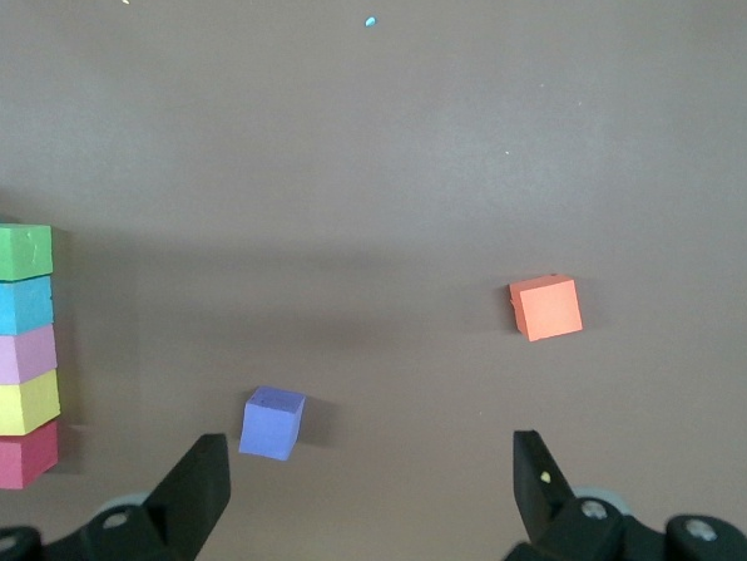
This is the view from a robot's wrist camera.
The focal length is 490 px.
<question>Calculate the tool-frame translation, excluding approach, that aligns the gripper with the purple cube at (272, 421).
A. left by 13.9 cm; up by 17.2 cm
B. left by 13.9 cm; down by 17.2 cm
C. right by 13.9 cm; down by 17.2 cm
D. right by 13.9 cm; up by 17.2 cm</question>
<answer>B. left by 13.9 cm; down by 17.2 cm</answer>
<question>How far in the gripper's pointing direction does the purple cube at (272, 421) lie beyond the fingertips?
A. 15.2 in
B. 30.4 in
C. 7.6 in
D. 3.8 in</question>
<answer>A. 15.2 in</answer>
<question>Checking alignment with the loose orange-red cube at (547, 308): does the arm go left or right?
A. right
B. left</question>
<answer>A. right</answer>
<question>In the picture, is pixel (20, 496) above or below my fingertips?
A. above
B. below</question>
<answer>B. below</answer>
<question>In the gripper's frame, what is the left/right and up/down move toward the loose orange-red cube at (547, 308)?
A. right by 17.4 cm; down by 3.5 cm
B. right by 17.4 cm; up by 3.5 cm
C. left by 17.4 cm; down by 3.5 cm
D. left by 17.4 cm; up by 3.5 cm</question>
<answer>A. right by 17.4 cm; down by 3.5 cm</answer>
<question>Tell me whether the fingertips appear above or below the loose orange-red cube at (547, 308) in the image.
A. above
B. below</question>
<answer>B. below</answer>
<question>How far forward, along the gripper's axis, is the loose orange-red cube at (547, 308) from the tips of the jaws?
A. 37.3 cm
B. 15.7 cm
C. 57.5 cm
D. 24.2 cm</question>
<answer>A. 37.3 cm</answer>
